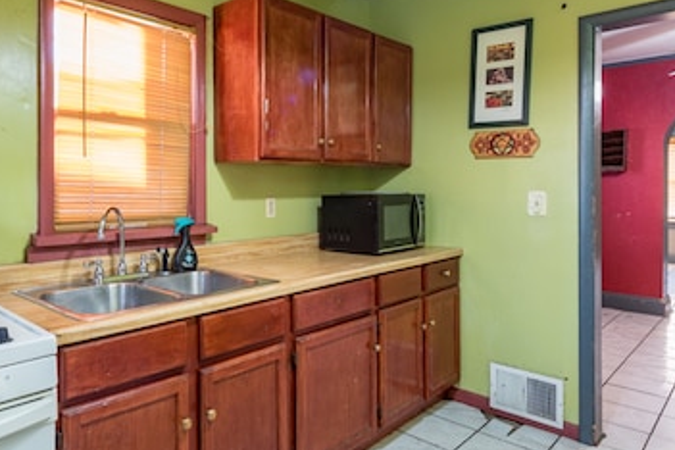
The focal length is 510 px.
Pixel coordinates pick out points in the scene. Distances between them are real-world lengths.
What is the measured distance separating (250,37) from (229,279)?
1.09 meters

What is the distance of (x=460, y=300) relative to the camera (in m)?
3.21

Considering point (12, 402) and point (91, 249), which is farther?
point (91, 249)

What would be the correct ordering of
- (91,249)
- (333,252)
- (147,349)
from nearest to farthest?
(147,349)
(91,249)
(333,252)

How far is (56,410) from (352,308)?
1323 mm

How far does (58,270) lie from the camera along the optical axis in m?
1.77

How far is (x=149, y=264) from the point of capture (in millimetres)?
2071

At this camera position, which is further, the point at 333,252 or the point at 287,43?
the point at 333,252

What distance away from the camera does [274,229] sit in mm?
2805

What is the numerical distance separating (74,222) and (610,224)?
5.31 metres

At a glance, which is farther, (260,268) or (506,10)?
(506,10)

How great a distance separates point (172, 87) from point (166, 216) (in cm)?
59

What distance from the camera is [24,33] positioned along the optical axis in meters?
1.63

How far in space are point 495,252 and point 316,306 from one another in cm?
138

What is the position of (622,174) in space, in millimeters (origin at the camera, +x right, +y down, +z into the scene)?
(2678, -525, 5667)

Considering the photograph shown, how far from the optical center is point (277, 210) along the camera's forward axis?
282cm

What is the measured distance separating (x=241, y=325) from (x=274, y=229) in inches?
43.4

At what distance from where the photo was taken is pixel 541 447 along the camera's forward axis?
2782 mm

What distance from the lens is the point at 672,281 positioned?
740 cm

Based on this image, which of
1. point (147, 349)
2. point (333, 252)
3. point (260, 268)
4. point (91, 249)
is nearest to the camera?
point (147, 349)

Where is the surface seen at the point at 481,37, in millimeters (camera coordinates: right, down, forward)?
(770, -1065, 3045)

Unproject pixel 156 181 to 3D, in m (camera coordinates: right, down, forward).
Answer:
(-0.82, -0.19, 2.16)

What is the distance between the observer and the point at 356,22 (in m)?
3.36
